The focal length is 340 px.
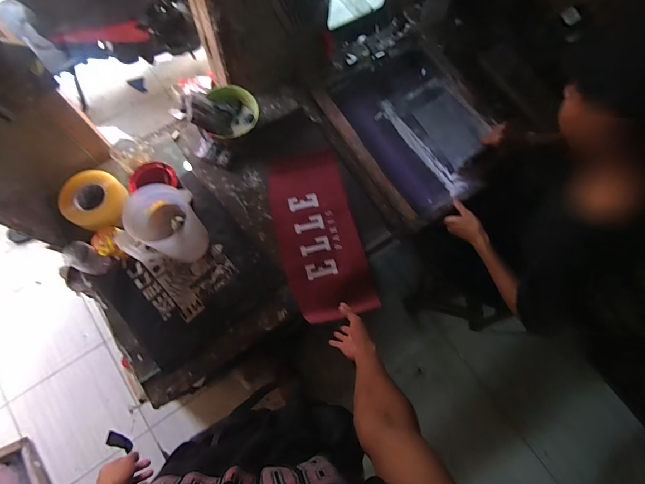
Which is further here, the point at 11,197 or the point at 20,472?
the point at 20,472

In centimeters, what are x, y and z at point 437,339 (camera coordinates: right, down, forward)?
(49.6, 42.3, 146.0)

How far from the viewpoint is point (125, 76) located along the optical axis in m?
1.641

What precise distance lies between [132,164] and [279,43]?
551 millimetres

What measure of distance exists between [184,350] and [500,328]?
1.187 m

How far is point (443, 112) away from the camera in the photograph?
107.9cm

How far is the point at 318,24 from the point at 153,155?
0.624m

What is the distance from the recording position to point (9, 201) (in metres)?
0.889

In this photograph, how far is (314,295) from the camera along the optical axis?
87.5 centimetres

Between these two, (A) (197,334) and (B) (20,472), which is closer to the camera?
(A) (197,334)

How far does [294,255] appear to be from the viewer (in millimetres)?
901

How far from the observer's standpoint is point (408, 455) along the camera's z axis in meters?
0.366

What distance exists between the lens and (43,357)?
133.0 centimetres

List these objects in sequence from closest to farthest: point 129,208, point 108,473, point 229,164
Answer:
point 108,473 < point 129,208 < point 229,164

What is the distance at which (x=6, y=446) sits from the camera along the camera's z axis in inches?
46.25

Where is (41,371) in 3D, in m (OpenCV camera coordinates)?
(-1.086, 0.499, 1.307)

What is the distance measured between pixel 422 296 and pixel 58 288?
5.081 feet

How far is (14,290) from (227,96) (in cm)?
126.2

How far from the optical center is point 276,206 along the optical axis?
93.7cm

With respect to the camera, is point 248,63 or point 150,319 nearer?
point 150,319

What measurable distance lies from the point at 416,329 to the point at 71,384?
1392 millimetres

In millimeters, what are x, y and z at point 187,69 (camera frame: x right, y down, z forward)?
(-666, -849, 1671)

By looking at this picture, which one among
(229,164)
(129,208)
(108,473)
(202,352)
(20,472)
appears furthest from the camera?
(20,472)
